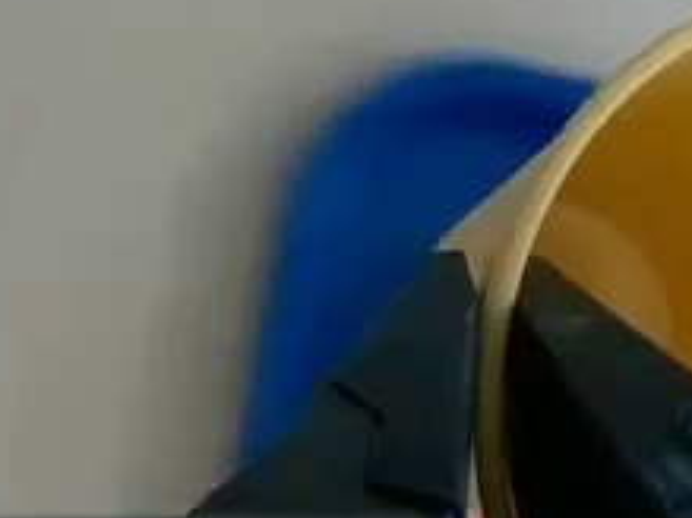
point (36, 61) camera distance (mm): 343
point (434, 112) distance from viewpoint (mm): 358
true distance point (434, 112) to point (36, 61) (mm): 136
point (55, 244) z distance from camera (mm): 333
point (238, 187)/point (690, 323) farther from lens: point (238, 187)
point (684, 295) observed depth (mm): 160
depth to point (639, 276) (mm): 161
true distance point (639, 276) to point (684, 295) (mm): 7
